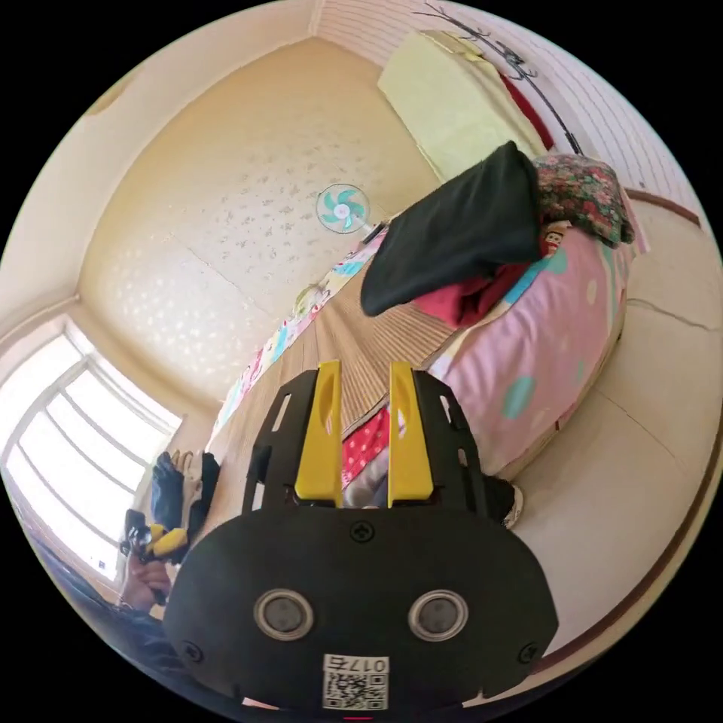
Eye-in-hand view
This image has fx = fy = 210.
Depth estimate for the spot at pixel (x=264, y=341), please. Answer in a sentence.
Along the camera's viewing axis, the spot at pixel (x=264, y=341) is 199.2 cm out.
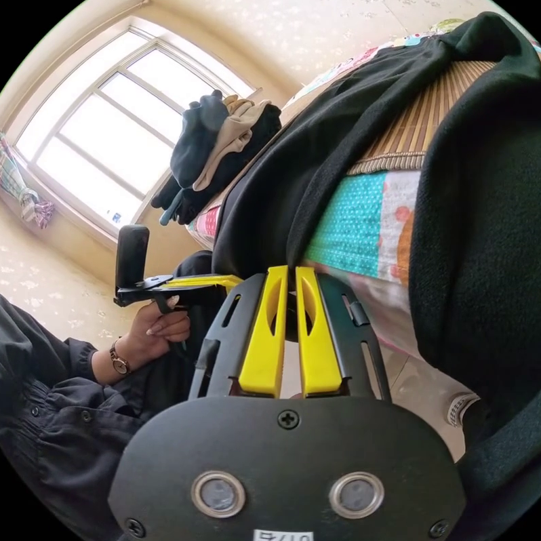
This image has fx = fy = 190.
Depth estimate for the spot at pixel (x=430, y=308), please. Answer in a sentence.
Along the camera's viewing axis, the spot at pixel (x=430, y=308) is 7.7 cm out.
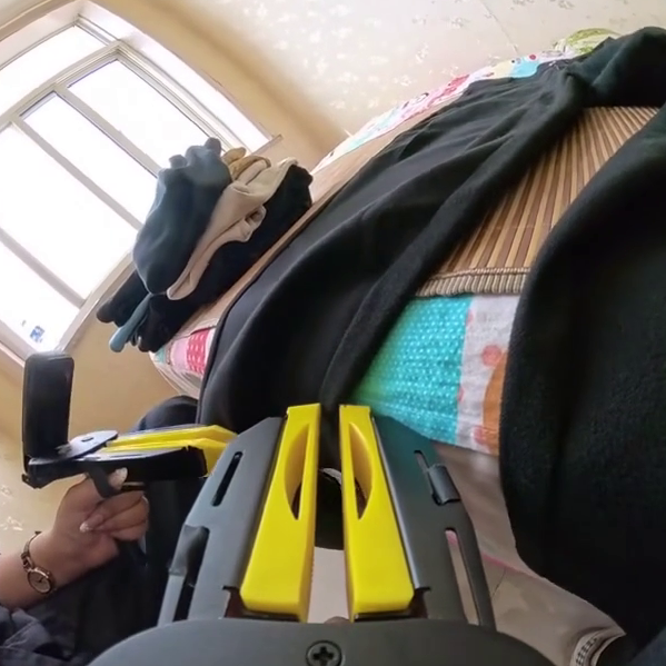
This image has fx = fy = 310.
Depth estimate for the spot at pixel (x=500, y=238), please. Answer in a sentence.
Along the camera's viewing axis, the spot at pixel (x=500, y=238) is 15.3 cm out.
